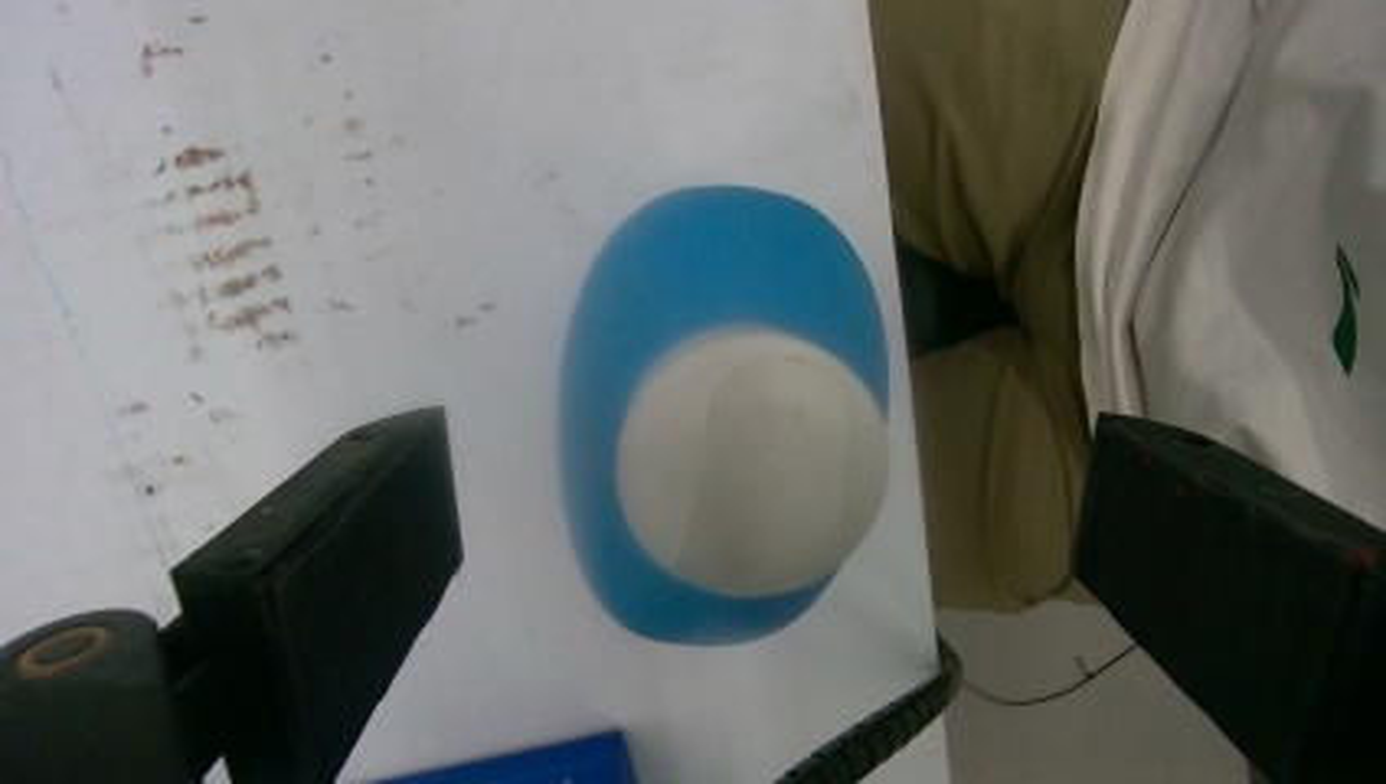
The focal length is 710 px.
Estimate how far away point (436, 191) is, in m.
0.254
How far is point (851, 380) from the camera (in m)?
0.079
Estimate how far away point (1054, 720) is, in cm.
110.1
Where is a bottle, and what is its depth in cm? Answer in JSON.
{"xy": [720, 259], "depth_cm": 10.1}
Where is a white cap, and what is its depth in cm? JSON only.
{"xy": [753, 455], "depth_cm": 7.5}
